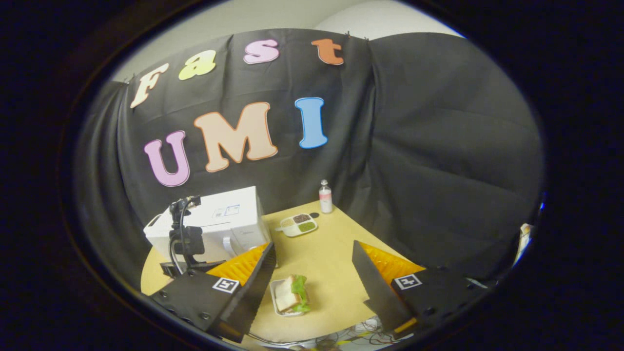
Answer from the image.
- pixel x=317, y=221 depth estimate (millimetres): 728
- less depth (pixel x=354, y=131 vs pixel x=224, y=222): pixel x=224, y=222
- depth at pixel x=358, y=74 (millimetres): 675
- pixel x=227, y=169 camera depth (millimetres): 665
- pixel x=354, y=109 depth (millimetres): 754
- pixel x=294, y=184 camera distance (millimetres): 835
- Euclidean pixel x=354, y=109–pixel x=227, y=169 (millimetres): 756
